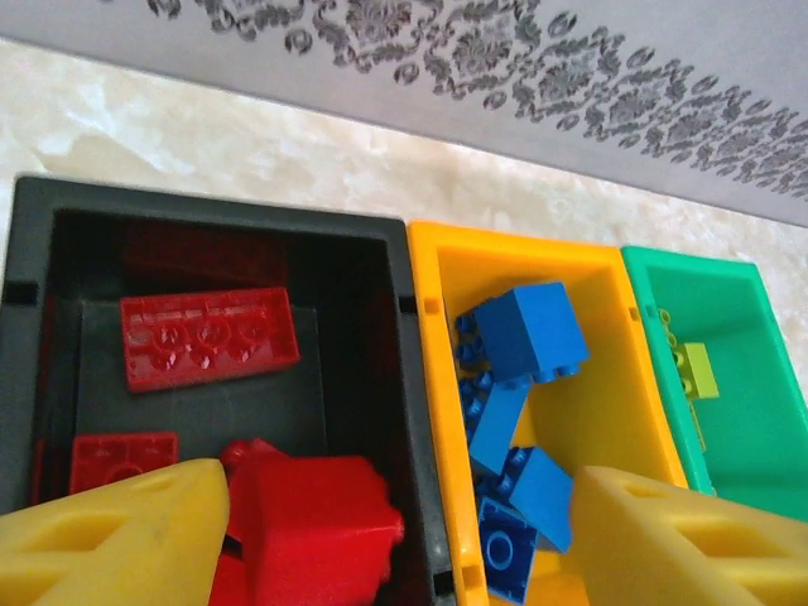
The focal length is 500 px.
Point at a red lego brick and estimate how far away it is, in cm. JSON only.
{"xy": [183, 340], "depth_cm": 19.2}
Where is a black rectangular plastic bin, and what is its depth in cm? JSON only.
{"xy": [351, 398], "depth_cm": 20.2}
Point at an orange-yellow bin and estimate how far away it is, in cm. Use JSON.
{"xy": [601, 415], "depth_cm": 23.8}
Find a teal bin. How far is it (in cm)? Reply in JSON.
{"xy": [750, 461], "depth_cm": 29.0}
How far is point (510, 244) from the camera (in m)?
0.209
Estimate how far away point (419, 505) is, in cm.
15.3
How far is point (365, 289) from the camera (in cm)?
19.3
